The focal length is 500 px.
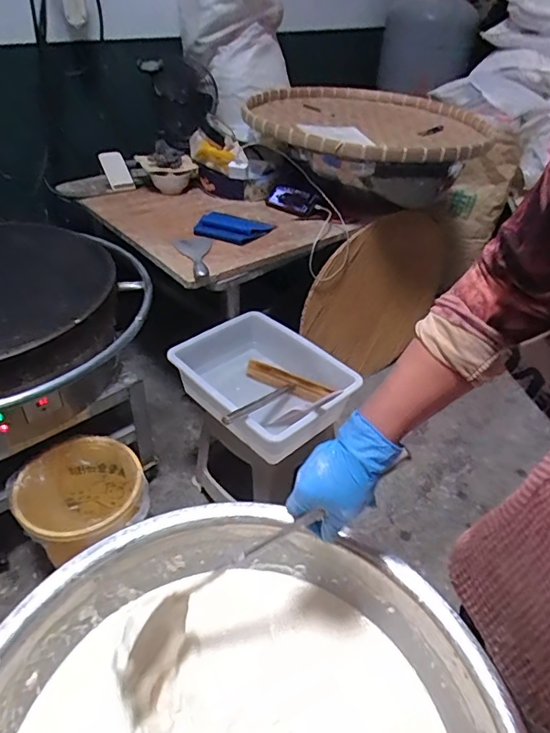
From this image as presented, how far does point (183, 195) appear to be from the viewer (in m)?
1.468

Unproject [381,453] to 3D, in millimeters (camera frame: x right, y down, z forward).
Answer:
(99, 81, 469)

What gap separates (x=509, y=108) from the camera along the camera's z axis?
1.795m

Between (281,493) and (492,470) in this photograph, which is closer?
(281,493)

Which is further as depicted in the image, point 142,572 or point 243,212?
point 243,212

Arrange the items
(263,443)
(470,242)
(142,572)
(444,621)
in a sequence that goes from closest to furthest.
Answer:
(444,621) < (142,572) < (263,443) < (470,242)

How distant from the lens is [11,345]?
86.8cm

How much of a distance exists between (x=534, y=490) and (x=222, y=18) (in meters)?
1.436

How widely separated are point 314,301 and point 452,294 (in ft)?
3.115

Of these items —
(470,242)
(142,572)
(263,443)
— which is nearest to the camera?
(142,572)

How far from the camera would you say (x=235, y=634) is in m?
0.624

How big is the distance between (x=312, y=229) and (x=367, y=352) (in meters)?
0.533

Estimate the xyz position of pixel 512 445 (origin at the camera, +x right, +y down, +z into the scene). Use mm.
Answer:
(693, 231, 1473)

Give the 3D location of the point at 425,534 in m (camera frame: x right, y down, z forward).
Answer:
(0.381, 0.427, 1.281)

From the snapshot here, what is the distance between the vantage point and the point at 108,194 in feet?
4.865

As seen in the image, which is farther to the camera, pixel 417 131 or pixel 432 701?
pixel 417 131

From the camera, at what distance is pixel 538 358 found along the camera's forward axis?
0.766 ft

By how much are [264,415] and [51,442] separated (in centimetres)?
45.9

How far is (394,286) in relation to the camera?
1.629m

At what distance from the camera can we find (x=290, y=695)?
58.8 centimetres

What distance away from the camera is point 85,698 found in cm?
58.3

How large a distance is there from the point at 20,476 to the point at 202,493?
1.507 ft

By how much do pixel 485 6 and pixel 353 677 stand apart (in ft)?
8.827
